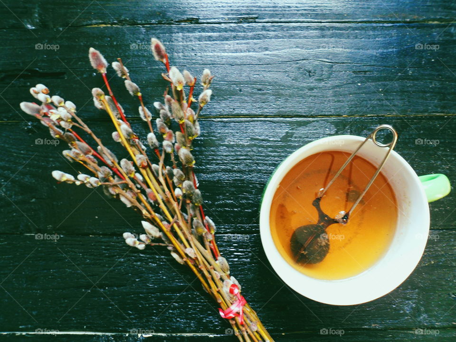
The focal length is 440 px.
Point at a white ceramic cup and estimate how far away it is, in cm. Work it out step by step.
Location: (399, 243)
Endpoints: (315, 299), (401, 156)
Size in pixels = sqrt((401 - 315)^2 + (299 - 156)^2) = 167 px
Real size ≈ 11.7 cm
Depth = focal length * real size / size in pixels = 440 * 11.7 / 167 = 30.8 cm
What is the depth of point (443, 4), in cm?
36.6
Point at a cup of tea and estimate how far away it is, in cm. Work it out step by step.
Location: (356, 239)
Endpoints: (262, 244), (449, 190)
Size in pixels = sqrt((449 - 262)^2 + (244 - 190)^2) = 195 px
Real size ≈ 14.3 cm
Depth = focal length * real size / size in pixels = 440 * 14.3 / 195 = 32.3 cm
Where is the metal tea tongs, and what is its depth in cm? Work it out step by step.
Location: (317, 233)
Endpoints: (297, 262), (391, 126)
Size in pixels = sqrt((391 - 297)^2 + (262 - 126)^2) = 165 px
Real size ≈ 12.3 cm
Depth = focal length * real size / size in pixels = 440 * 12.3 / 165 = 32.8 cm
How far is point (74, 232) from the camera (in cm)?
36.8
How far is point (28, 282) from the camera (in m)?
0.369
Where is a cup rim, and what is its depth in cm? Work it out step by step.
Location: (321, 284)
Endpoints: (264, 190), (402, 281)
Size in pixels = sqrt((402 - 264)^2 + (281 - 190)^2) = 165 px
Real size ≈ 11.4 cm
Depth = focal length * real size / size in pixels = 440 * 11.4 / 165 = 30.4 cm
